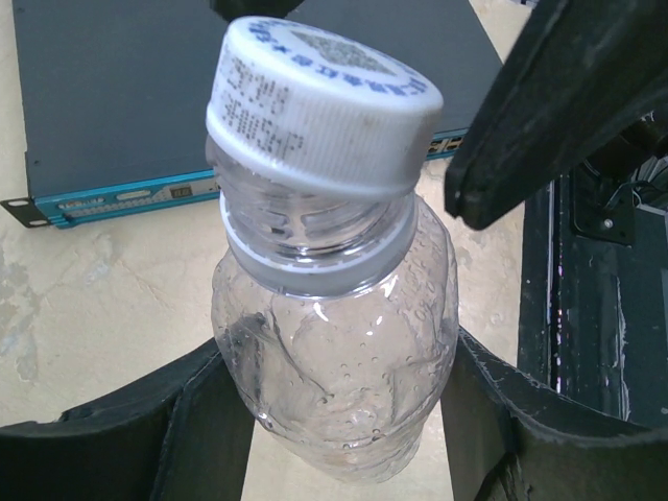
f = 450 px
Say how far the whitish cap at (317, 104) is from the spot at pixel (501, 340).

About 38.5 cm.

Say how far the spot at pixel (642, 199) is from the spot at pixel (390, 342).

About 50.4 cm.

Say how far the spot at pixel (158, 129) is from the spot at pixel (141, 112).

About 2.2 cm.

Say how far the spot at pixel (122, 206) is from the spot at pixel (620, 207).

About 47.8 cm.

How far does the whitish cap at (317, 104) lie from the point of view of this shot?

The camera is 5.0 cm from the whitish cap at (317, 104).

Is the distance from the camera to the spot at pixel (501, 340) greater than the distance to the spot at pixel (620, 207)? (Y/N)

N

